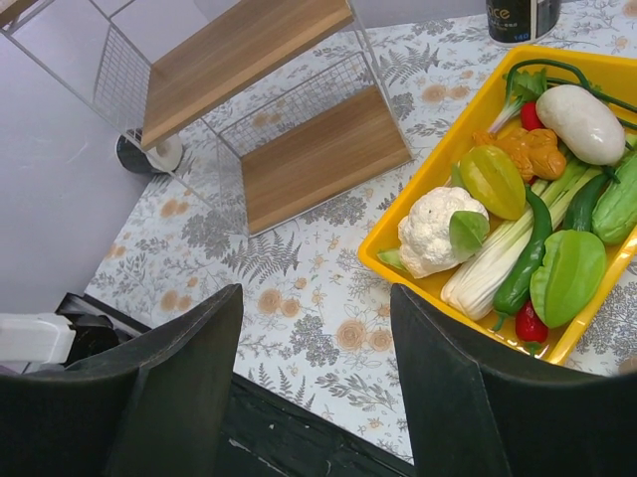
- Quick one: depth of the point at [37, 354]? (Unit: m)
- 0.507 m
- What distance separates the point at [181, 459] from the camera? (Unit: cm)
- 8.5 cm
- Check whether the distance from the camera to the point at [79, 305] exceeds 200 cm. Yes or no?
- no
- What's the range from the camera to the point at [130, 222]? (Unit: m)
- 0.861 m
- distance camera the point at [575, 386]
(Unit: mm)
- 42 mm
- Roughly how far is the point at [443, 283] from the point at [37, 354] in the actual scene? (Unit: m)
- 0.531 m
